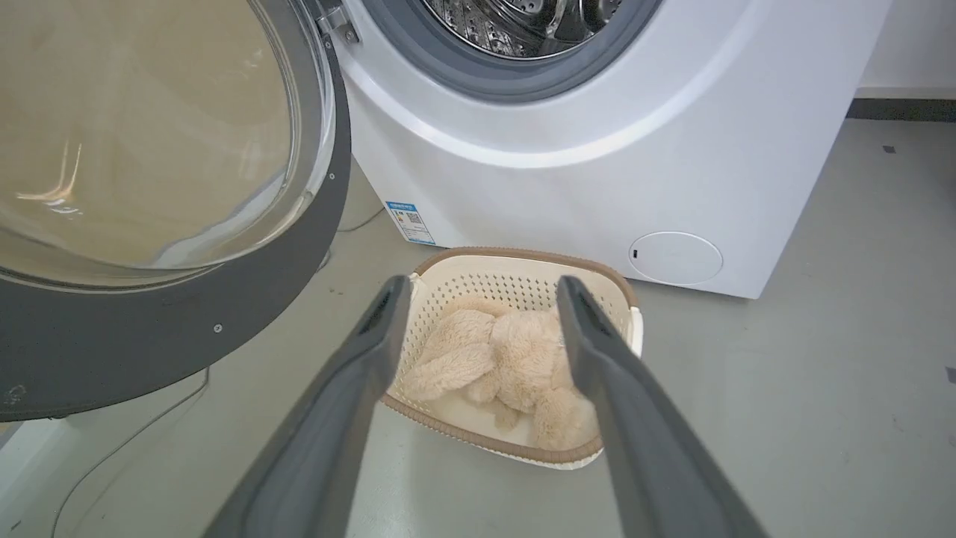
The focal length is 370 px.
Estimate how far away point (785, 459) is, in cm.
39.1
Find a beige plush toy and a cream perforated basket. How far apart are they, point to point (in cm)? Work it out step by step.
Beige plush toy: at (493, 352), depth ~ 44.1 cm
Cream perforated basket: at (506, 275), depth ~ 52.9 cm
Gap in the image plane ~ 9.3 cm
Depth gap = 52.9 - 44.1 = 8.8 cm
Distance = sqrt(gap in the image plane**2 + depth gap**2) = sqrt(9.3**2 + 8.8**2) = 12.8 cm
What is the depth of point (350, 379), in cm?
7.5
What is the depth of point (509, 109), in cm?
44.3
